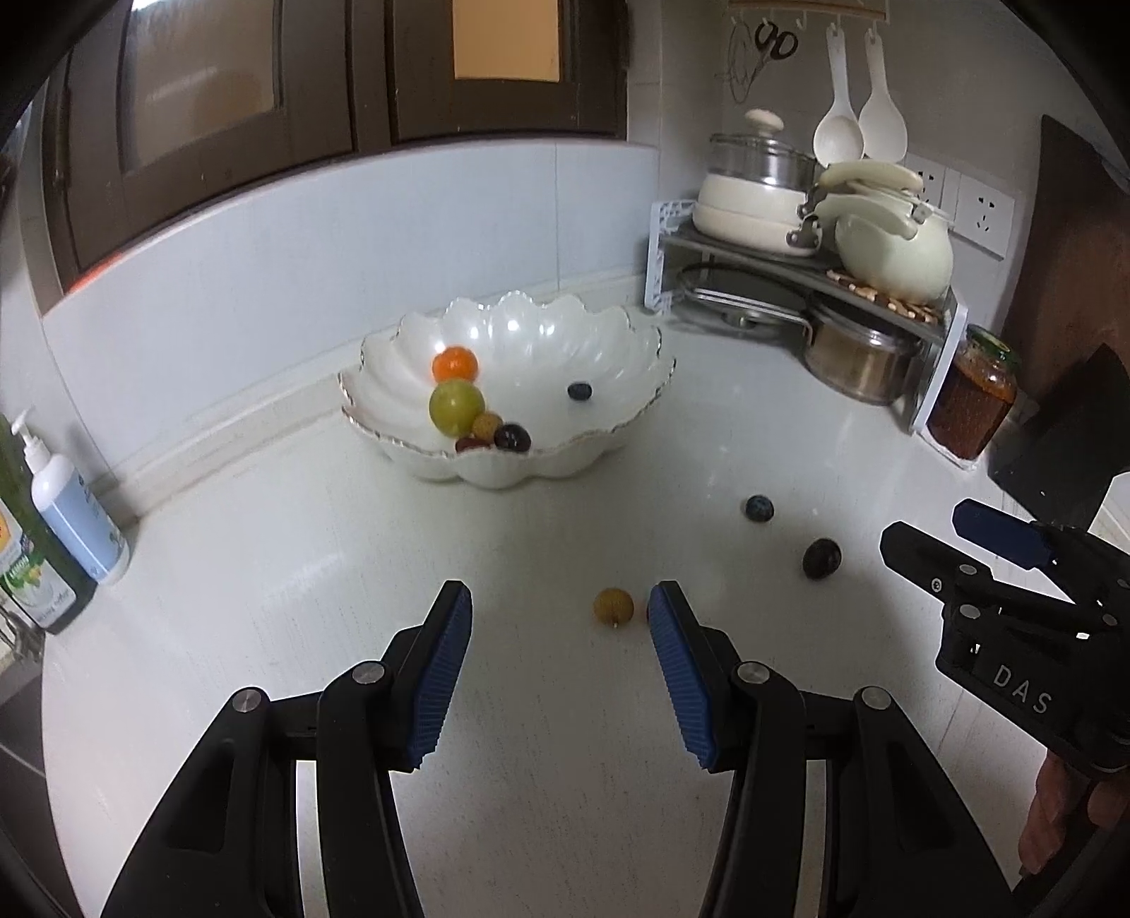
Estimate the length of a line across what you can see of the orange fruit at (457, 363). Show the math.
Physical size ≈ 4.6 cm
Edges: (431, 365), (477, 363)
Size in the image = √((477 - 431)² + (365 - 363)²) = 46 px
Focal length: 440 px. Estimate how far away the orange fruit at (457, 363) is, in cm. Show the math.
Depth = focal length · physical size / size in the image = 440 · 4.6 / 46 = 44.0 cm
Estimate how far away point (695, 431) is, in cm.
38.4
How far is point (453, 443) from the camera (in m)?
0.355
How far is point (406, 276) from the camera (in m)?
0.405
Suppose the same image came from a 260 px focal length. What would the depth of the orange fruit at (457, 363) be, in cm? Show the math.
Depth = focal length · physical size / size in the image = 260 · 4.6 / 46 = 26.0 cm
